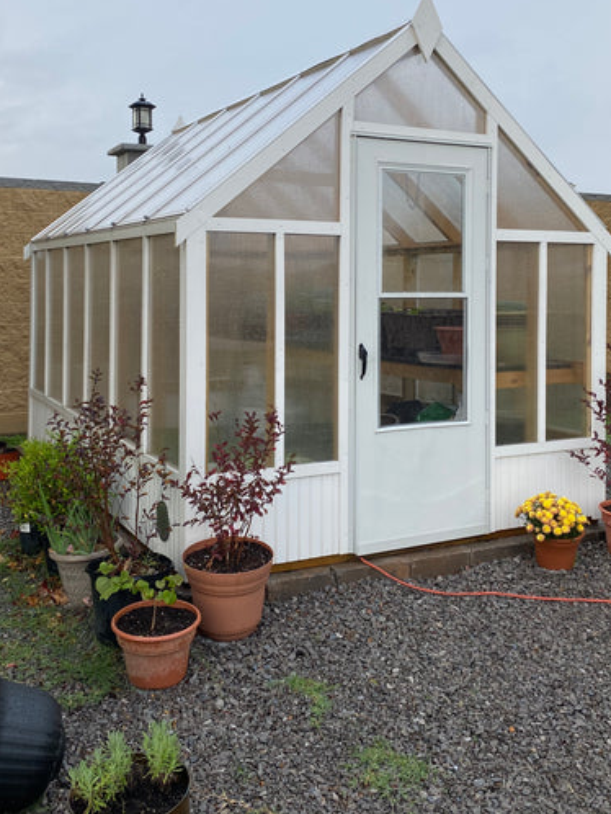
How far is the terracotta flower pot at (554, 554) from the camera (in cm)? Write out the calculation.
Endpoints: (533, 542), (581, 542)
Physical span ≈ 29.2 cm
Span in pixels = 581 − 533 = 48 px
Focal length ≈ 810 px
Depth = focal length × physical span / span in pixels = 810 × 29.2 / 48 = 492.8 cm
